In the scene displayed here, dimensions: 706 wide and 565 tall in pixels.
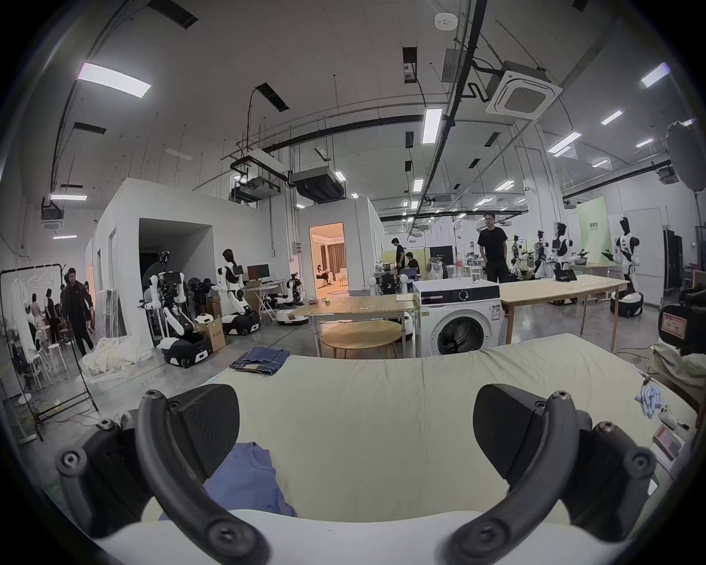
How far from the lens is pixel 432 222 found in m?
7.31

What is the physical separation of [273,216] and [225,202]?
1668mm

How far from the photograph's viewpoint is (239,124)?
12.735ft

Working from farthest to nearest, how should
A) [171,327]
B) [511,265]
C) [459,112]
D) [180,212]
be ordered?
1. [511,265]
2. [459,112]
3. [180,212]
4. [171,327]

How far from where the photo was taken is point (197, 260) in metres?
4.29

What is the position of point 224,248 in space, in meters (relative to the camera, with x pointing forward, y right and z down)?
(4.498, -3.177, -0.865)

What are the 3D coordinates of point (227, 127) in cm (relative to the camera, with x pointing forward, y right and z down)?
(383.2, -329.4, -408.6)

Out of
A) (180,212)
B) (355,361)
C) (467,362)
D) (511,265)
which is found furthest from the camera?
(511,265)

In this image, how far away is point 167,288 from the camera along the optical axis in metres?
2.10

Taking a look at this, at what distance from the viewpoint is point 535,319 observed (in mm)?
2525

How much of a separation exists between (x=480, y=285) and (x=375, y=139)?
6666 mm

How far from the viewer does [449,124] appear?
3.00 metres

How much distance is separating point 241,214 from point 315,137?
3032mm

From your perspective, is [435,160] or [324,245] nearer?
[435,160]

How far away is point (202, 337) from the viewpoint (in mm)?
2314

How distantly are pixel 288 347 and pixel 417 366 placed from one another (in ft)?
7.38

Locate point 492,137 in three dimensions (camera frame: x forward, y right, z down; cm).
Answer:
(513.4, 489.1, -513.2)

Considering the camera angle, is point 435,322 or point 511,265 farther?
point 511,265

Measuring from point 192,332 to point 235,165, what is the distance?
3.71 meters

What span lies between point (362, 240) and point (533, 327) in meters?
5.04

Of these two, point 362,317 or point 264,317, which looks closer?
point 362,317

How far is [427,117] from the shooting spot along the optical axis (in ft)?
8.66

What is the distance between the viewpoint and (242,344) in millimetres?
2848
